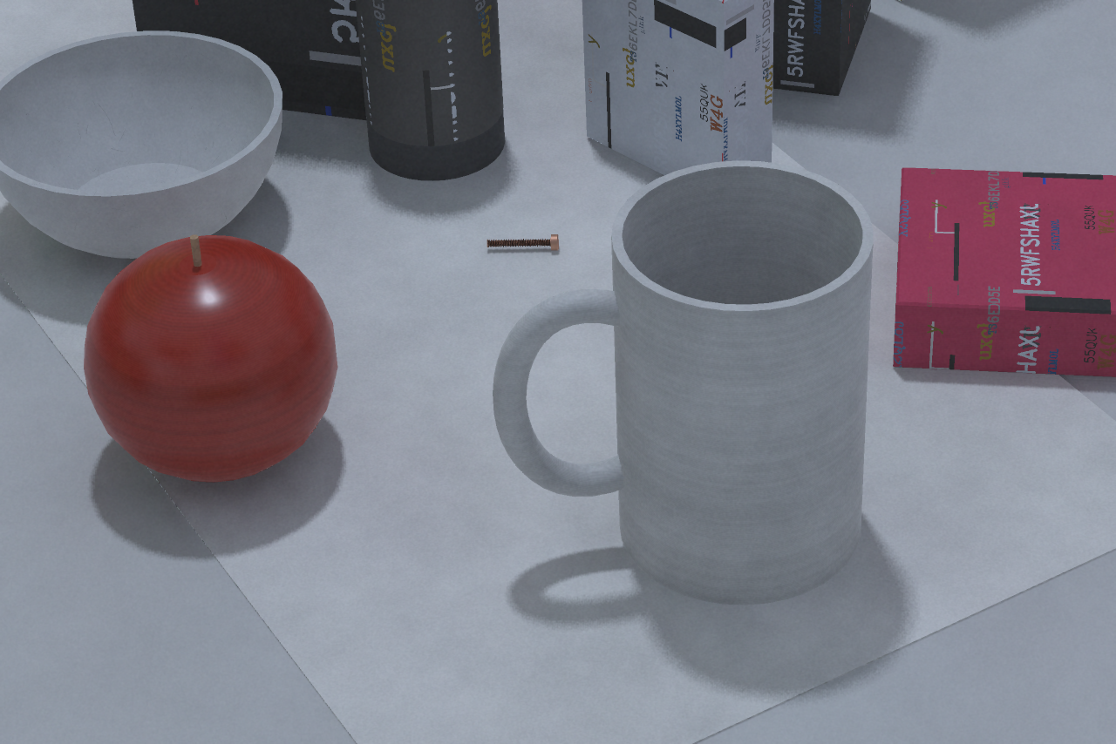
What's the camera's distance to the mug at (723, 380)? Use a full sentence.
The estimated depth of the mug at (723, 380) from the camera is 769 mm.

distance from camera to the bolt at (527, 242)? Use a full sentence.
From the lens, the bolt at (527, 242) is about 964 mm away.

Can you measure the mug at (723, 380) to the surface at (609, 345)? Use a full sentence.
The direct distance between the mug at (723, 380) and the surface at (609, 345) works out to 156 mm.

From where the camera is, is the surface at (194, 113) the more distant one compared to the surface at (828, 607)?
Yes

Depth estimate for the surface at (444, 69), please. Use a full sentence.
The camera sees the surface at (444, 69) at a depth of 975 mm.

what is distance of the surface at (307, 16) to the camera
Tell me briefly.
The depth at the surface at (307, 16) is 1014 mm.

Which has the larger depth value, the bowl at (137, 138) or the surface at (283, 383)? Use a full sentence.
Of the bowl at (137, 138) and the surface at (283, 383), the one farther from the camera is the bowl at (137, 138).

